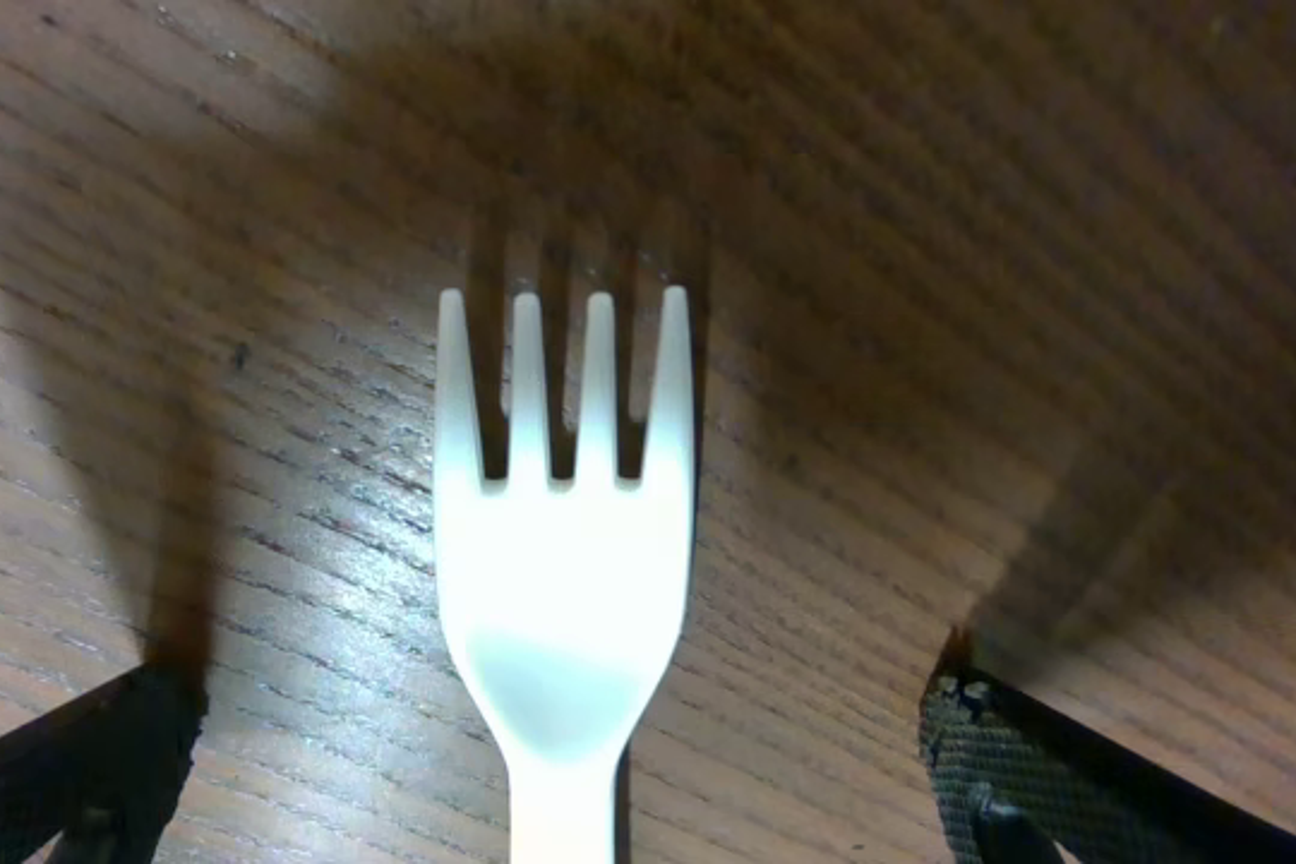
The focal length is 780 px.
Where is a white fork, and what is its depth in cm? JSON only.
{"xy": [560, 550], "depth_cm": 7.8}
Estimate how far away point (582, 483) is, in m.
0.075
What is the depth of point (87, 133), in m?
0.062
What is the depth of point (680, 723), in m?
0.098
